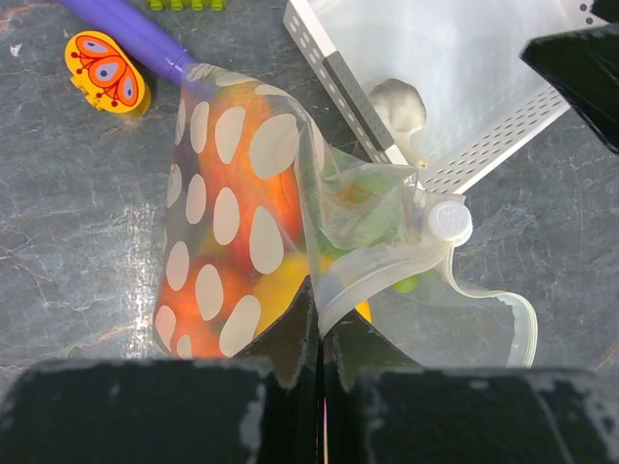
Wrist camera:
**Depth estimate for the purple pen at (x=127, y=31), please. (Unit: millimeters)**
322

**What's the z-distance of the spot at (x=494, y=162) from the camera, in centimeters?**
33.5

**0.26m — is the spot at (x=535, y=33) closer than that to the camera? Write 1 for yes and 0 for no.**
0

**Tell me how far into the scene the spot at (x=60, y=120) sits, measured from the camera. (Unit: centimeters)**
34.4

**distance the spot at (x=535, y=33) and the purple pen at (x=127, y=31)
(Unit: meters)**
0.387

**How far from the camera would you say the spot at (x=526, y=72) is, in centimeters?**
42.4

